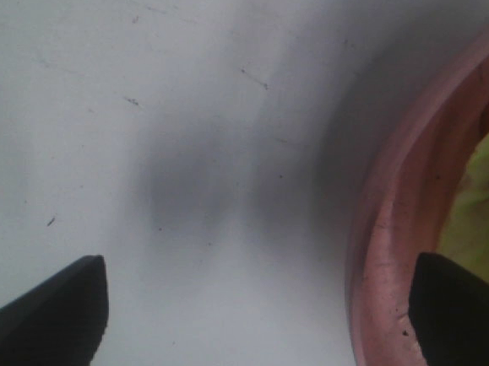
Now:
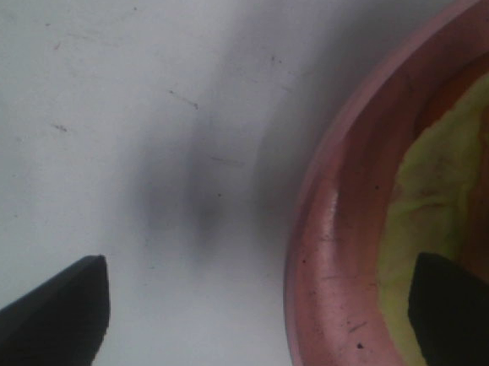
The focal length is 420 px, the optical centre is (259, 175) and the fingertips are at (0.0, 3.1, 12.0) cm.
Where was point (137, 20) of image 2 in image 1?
out of view
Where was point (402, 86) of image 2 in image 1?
[475, 77]
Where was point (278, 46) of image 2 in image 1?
[352, 30]
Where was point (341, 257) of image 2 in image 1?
[396, 245]
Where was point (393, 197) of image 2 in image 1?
[461, 188]
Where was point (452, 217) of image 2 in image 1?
out of view
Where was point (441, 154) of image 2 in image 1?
out of view
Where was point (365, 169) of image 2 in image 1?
[430, 158]
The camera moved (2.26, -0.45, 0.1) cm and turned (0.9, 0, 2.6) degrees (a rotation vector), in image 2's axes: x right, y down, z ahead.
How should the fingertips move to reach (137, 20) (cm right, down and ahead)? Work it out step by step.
Match in image 1: out of view, so can't triangulate
Depth by eye: about 13.5 cm
Right of the camera = (x - centre x) * depth / focal length = (137 - 259) * 13.5 / 420 = -3.9 cm
Down from the camera = (y - centre y) * depth / focal length = (20 - 175) * 13.5 / 420 = -5.0 cm
Offset = (right, down, depth) - fingertips = (-3.9, -5.0, 13.5) - (0.0, 3.1, 12.0) = (-3.9, -8.1, 1.5) cm
Between the fingers? no
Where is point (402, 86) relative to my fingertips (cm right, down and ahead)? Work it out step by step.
Match in image 1: (475, 77)
Lens distortion: small
Without the rotation = (475, 77) rotated by (-0.9, 0, -2.6) degrees = (470, 74)
Shift in x = 470 - 402 = 68 px
Pixels from centre = 470 - 259 = 211 px
Depth = (focal length * move right - pixels from centre * move ahead) / shift = (420 * 2.26 - 211 * 0.1) / 68 = (949.2 - 21.1) / 68 = 928.1 / 68 = 13.6 cm
Right of the camera = (x - centre x) * depth / focal length = (402 - 259) * 13.6 / 420 = 4.6 cm
Down from the camera = (y - centre y) * depth / focal length = (86 - 175) * 13.6 / 420 = -2.9 cm
Offset = (right, down, depth) - fingertips = (4.6, -2.9, 13.6) - (0.0, 3.1, 12.0) = (4.6, -6.0, 1.6) cm
Between the fingers? no
